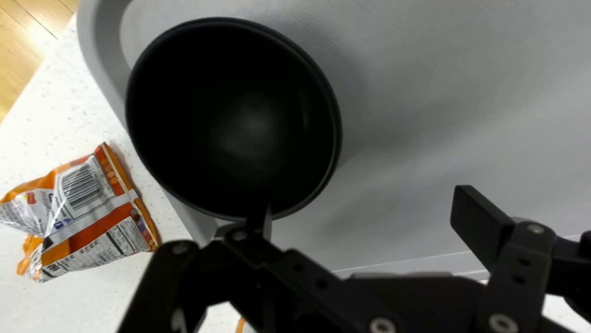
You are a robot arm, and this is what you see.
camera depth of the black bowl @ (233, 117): 23.3 centimeters.
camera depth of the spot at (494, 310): 7.2 centimeters.
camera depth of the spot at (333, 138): 18.2 centimeters.
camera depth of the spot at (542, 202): 25.8 centimeters.
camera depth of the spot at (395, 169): 25.8 centimeters.
